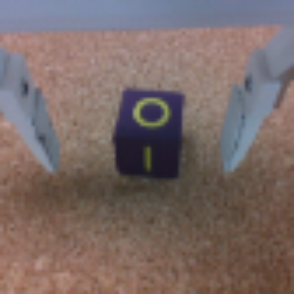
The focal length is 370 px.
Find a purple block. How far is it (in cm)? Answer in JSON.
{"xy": [148, 138], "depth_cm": 18.5}
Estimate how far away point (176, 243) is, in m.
0.186
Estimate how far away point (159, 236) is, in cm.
18.8
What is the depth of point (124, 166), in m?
0.205
